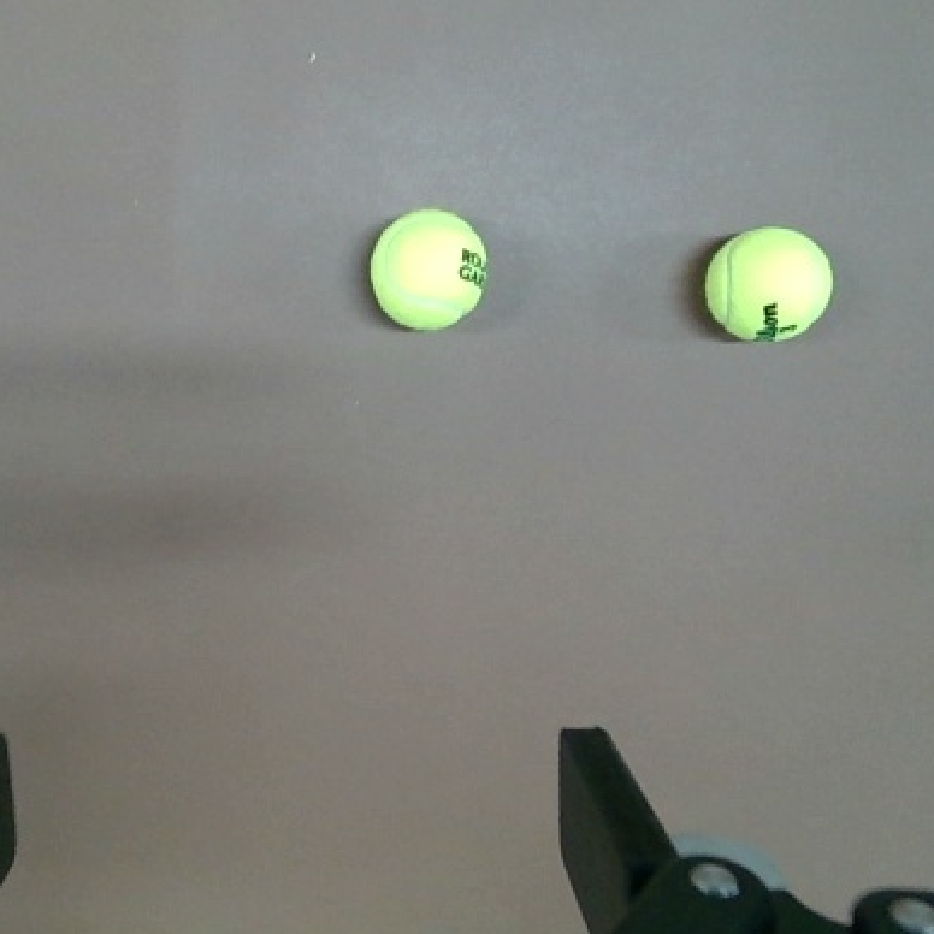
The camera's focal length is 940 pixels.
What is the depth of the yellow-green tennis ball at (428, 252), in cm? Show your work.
Real size ≈ 6.6 cm
Edge pixels: (428, 210), (428, 328)
Apparent size = 328 - 210 = 118 px
Distance from the camera = focal length · real size / apparent size = 940 · 6.6 / 118 = 52.6 cm
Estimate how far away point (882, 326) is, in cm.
58.5
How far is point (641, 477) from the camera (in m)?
0.597
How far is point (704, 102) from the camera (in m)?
0.562
